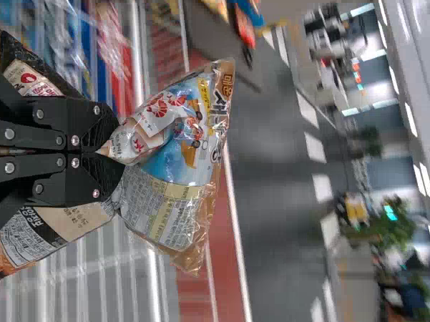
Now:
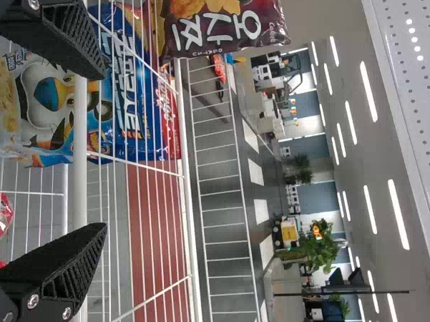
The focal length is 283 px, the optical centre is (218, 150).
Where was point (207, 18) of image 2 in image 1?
out of view
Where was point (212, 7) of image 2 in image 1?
out of view
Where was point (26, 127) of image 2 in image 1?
out of view
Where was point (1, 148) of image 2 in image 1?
out of view
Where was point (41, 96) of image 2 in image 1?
out of view
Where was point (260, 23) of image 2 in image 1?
out of view
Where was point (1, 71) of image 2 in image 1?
out of view
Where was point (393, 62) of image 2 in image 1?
out of view
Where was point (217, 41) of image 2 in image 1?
out of view
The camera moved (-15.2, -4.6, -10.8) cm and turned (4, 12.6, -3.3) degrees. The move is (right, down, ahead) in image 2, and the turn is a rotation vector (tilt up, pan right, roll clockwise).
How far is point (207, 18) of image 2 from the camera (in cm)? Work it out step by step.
Same point in image 1: out of view, so can't triangulate
Estimated depth ≈ 46.2 cm
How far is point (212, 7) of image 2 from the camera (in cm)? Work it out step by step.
Same point in image 1: out of view, so can't triangulate
Estimated depth ≈ 46.2 cm
